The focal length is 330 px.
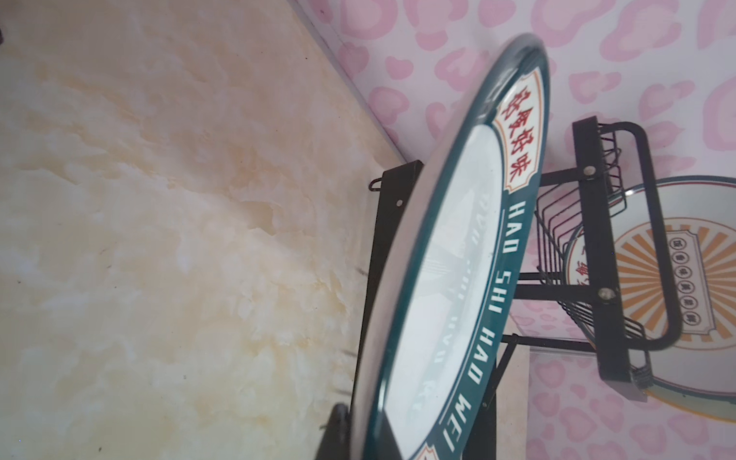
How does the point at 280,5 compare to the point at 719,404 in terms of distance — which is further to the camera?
the point at 280,5

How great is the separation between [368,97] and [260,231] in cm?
27.5

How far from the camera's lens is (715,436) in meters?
0.674

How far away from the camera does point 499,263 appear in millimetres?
198

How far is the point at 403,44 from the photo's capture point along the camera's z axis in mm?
413

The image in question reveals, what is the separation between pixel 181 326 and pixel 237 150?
0.491 ft

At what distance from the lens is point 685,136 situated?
0.412m

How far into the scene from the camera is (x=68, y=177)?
20.1 cm

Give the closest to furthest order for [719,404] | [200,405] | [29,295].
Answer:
1. [29,295]
2. [200,405]
3. [719,404]

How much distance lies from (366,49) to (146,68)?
27.0 centimetres

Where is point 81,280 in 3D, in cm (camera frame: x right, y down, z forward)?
(-18.2, 3.0, 19.9)

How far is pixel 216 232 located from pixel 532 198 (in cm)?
23.9

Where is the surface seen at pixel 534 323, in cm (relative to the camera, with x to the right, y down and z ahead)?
(43.8, 23.1, 87.3)

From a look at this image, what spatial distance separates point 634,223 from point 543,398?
0.683m

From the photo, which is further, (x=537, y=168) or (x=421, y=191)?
(x=537, y=168)

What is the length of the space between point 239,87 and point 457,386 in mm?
298

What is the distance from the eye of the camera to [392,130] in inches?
20.29

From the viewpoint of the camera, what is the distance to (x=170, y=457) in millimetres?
223

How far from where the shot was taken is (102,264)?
208 millimetres

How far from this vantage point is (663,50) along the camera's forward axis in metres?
0.352

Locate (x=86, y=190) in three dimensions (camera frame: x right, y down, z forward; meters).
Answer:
(-0.185, -0.024, 0.207)

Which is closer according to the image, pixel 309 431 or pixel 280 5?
pixel 309 431

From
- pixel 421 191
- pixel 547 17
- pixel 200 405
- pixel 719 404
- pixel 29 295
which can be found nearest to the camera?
pixel 421 191
